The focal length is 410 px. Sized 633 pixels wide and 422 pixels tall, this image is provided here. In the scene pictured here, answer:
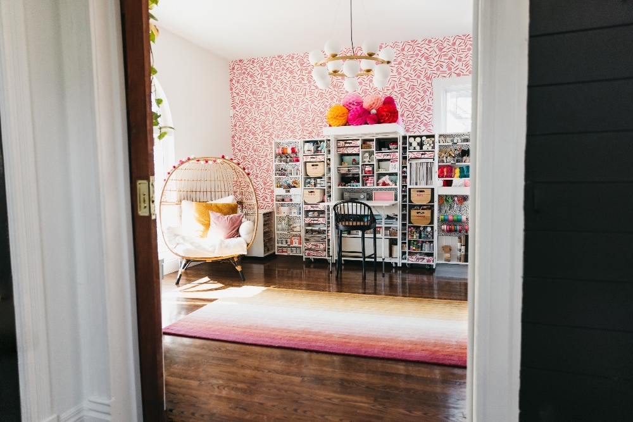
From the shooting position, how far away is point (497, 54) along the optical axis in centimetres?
111

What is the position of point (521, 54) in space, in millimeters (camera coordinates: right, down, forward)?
(545, -416, 1088)

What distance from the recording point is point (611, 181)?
1053 millimetres

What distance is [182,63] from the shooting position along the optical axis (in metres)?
5.43

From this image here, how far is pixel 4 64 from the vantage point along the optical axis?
4.17 feet

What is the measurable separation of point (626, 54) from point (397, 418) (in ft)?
5.28

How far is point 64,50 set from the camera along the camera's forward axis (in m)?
1.46

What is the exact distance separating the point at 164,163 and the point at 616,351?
16.5 ft

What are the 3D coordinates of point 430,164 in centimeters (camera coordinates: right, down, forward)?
(142, -59, 512)

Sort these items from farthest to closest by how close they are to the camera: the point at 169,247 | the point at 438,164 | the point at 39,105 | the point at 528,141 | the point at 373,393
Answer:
the point at 438,164
the point at 169,247
the point at 373,393
the point at 39,105
the point at 528,141

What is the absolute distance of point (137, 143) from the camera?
4.95 feet

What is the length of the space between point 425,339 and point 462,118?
3.71 meters

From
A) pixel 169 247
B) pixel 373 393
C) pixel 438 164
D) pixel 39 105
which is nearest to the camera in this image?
pixel 39 105

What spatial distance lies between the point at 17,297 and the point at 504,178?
156 centimetres

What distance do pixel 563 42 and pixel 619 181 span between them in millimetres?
386

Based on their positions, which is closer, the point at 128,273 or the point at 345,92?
the point at 128,273

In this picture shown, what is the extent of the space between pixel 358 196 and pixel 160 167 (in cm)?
260

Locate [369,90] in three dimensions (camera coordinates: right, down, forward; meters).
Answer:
(0.76, -1.73, 5.85)

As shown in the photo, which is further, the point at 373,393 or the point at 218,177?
the point at 218,177

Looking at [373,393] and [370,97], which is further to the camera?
[370,97]

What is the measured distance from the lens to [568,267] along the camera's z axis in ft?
3.60

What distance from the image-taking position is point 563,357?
1117mm

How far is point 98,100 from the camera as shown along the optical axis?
4.68 feet
